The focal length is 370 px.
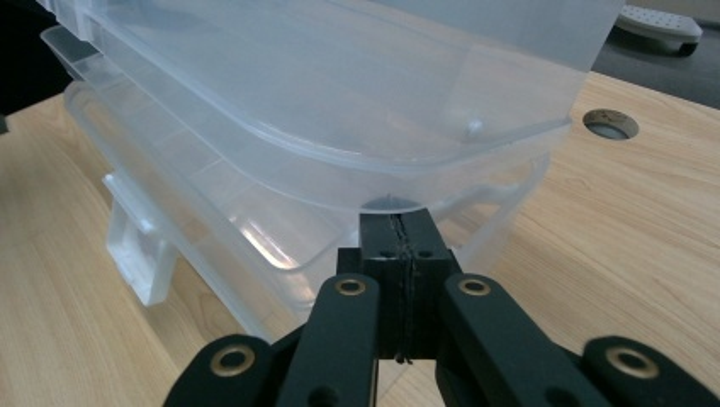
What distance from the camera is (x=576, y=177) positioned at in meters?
0.324

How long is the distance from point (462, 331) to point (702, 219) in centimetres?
33.3

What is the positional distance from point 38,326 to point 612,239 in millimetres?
430

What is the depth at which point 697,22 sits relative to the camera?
1549 mm

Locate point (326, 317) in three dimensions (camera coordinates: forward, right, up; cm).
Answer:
(6.5, -0.6, -2.0)

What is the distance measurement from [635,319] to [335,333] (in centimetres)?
26.2

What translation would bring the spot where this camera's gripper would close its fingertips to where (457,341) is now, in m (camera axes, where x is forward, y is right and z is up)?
(-0.046, 0.009, -0.019)

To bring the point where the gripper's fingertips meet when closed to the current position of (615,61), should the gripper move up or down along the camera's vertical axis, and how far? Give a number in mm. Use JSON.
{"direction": "up", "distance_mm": 581}

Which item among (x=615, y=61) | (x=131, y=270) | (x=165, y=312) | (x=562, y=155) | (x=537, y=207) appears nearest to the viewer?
(x=131, y=270)

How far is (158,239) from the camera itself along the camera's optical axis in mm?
204

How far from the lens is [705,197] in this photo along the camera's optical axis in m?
0.299

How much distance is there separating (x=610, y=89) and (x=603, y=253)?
23.2 cm

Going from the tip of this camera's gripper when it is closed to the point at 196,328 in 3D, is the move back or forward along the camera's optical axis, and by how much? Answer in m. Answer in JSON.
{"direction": "forward", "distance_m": 0.144}

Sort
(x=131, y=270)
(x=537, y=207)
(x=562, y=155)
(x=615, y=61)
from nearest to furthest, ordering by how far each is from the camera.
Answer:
(x=131, y=270)
(x=537, y=207)
(x=562, y=155)
(x=615, y=61)

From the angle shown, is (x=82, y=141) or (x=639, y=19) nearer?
(x=82, y=141)

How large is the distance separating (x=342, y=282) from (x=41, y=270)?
0.340m

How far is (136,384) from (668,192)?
425 mm

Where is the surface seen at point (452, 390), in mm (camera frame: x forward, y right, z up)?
(71, 18, -36)

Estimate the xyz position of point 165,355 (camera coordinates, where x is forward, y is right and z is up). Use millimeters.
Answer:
(245, -129, -102)

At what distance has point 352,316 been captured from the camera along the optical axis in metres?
0.065

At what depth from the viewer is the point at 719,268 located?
25.8 cm

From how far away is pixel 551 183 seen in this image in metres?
0.320

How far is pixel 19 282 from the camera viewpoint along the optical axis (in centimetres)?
29.2

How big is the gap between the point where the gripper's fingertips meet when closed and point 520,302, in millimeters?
184

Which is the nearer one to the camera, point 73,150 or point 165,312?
point 165,312

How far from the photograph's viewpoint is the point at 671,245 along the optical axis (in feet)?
0.896

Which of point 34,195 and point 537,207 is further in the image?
point 34,195
